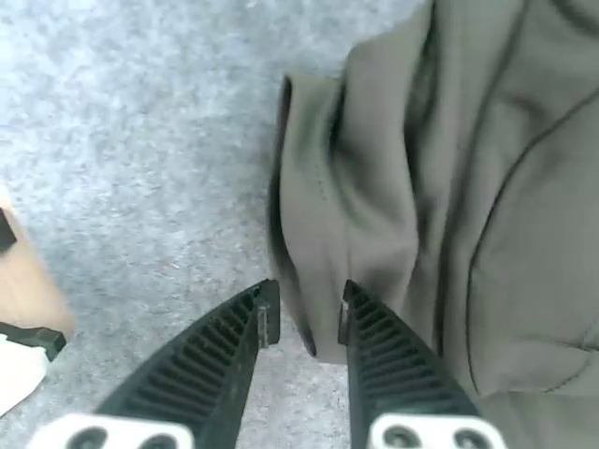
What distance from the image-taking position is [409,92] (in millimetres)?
121

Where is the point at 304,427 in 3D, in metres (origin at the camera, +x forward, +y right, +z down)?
(0.189, -0.001, 0.091)

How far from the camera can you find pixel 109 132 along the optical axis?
0.133m

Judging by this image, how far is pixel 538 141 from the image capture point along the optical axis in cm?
12.9

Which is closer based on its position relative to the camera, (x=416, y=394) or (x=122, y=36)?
(x=416, y=394)

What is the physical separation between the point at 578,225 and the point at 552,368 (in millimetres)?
52

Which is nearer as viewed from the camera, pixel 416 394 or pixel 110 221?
pixel 416 394

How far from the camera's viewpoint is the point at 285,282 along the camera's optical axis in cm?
14.2

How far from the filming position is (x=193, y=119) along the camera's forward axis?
132 mm

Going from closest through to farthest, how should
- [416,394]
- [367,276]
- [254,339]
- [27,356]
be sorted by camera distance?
[416,394] → [254,339] → [367,276] → [27,356]

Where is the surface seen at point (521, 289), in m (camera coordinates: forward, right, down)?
(0.144, 0.073, 0.022)

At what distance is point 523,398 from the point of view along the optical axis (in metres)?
0.160

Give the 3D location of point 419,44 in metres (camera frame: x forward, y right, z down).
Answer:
(0.120, 0.032, -0.051)

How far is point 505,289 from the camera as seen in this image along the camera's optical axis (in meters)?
0.144

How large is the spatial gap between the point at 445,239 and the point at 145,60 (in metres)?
0.109

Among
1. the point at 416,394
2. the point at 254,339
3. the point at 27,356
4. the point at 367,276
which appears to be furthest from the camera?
the point at 27,356

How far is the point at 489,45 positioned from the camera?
0.393 ft

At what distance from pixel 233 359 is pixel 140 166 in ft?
0.245

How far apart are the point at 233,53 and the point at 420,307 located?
0.103 metres

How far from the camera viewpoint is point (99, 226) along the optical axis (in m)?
0.147

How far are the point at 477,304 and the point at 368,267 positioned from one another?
0.137 feet

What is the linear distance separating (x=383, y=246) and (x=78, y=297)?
4.50 inches

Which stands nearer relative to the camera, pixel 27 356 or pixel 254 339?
pixel 254 339
